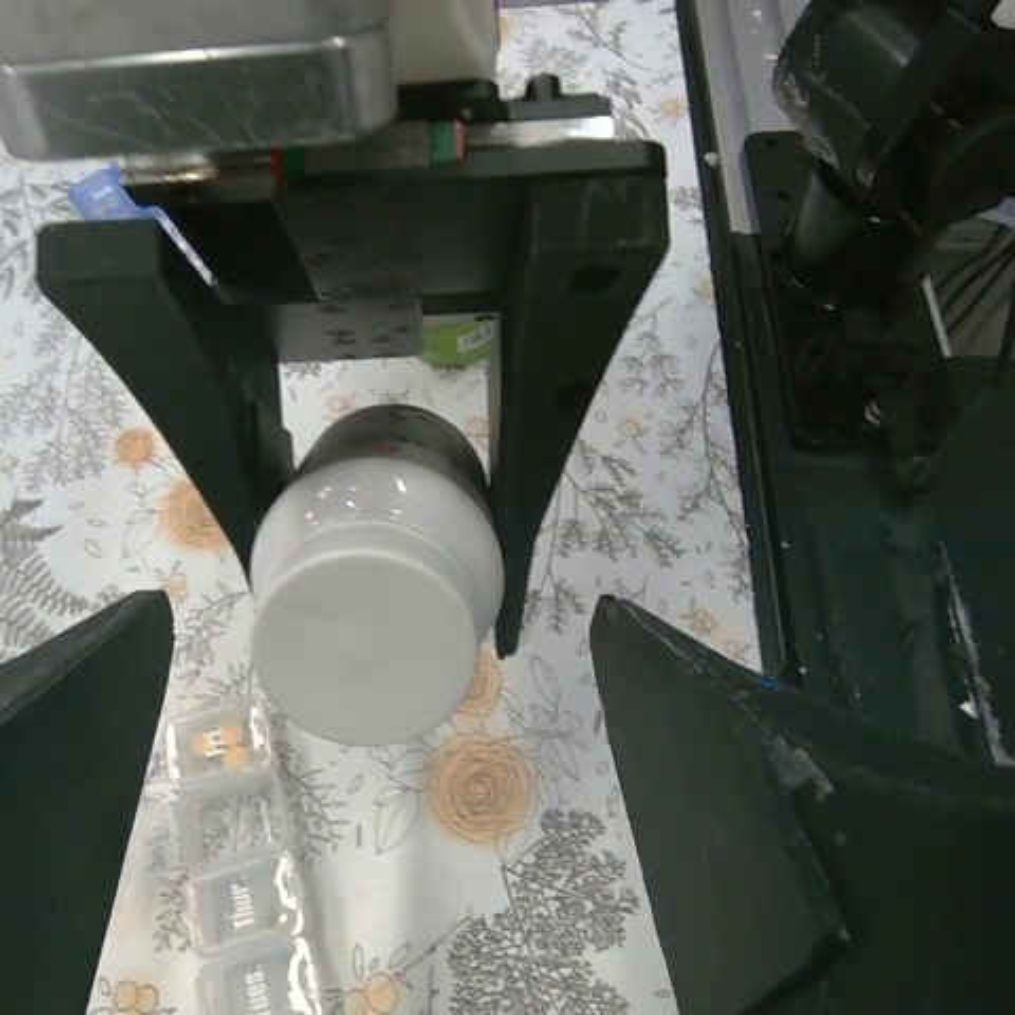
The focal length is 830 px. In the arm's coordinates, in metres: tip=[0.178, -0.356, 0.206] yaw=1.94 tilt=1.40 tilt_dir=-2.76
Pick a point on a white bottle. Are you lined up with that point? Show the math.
White bottle: at (375, 555)
Going straight down, the gripper lands at: (381, 615)
Offset right in the picture ≈ 0.001 m
Offset up in the picture ≈ 0.002 m
Picture right, in the arm's axes = (cos(yaw), sin(yaw)) = (cos(1.94), sin(1.94)) = (-0.361, 0.933)
Picture up, in the arm's axes = (-sin(yaw), cos(yaw)) = (-0.933, -0.361)
Move = offset right × picture right + offset up × picture up = 0.001 × (-0.361, 0.933) + 0.002 × (-0.933, -0.361) = (-0.002, 0.000) m
New position = tip + move = (0.178, -0.356) + (-0.002, 0.000) = (0.176, -0.356) m
Length of the move = √((-0.002)² + 0.000²) = 0.002 m
Lined up (within 0.02 m)? 0.002 < 0.02, so yes
